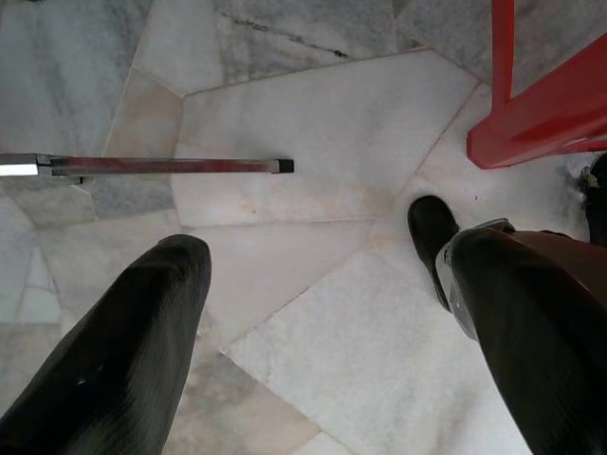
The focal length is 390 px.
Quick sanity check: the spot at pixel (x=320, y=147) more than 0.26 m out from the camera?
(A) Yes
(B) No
A

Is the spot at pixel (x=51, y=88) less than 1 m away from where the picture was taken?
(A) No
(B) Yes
B

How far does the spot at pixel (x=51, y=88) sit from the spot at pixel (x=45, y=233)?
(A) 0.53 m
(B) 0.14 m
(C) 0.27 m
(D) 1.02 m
C

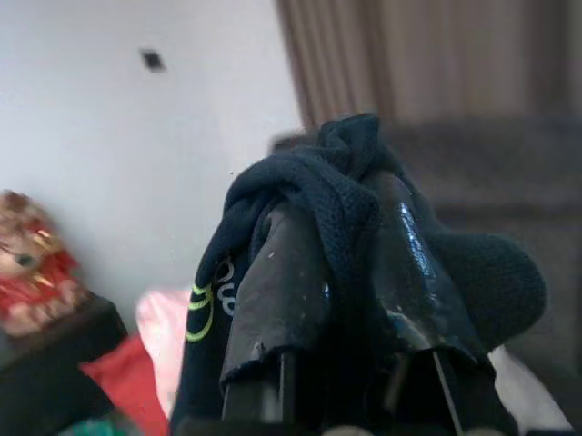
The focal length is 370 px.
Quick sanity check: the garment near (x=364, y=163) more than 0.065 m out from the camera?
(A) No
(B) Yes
B

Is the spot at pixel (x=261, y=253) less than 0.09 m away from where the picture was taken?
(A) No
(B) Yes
B

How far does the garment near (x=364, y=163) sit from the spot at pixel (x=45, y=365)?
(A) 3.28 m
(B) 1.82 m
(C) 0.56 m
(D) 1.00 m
D

